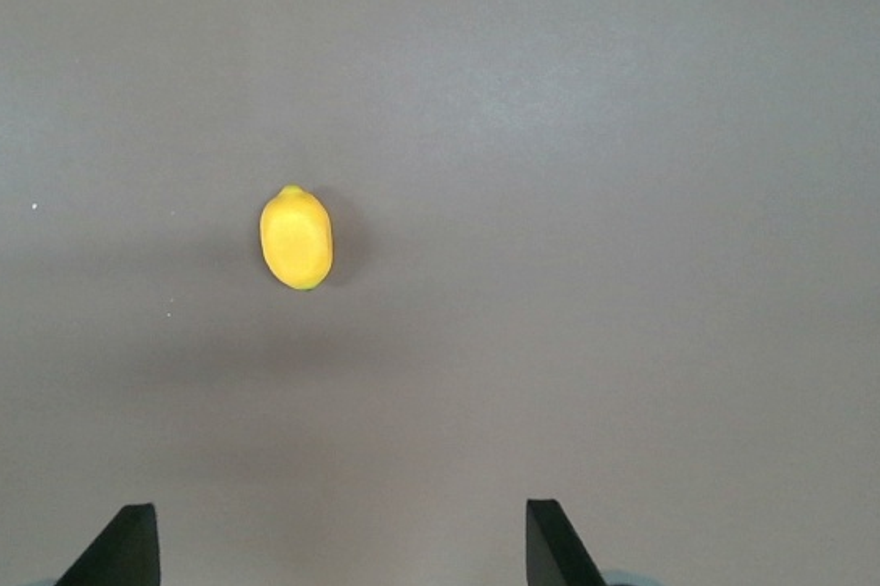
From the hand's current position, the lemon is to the left.
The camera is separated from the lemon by 0.522 m.
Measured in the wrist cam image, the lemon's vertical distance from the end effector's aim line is 0.073 m up.
